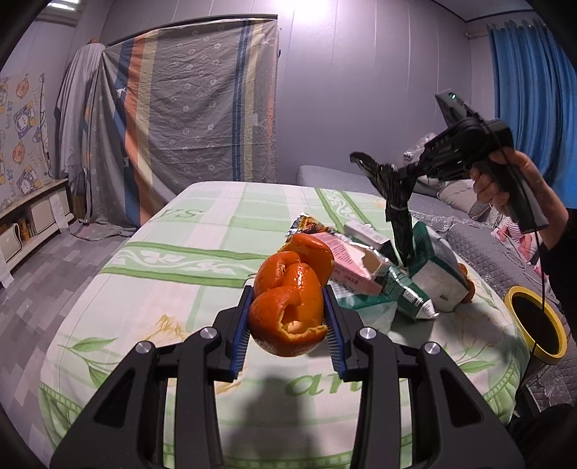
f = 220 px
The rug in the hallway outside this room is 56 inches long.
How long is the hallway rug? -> 56 inches.
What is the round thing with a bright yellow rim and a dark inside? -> It looks like a bin or bucket.
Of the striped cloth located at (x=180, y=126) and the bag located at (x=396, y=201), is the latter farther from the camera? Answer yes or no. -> No.
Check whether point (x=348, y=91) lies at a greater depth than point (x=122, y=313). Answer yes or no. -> Yes.
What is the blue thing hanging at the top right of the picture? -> A curtain.
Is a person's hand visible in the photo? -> Yes, one is.
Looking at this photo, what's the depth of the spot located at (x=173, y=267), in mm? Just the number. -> 285
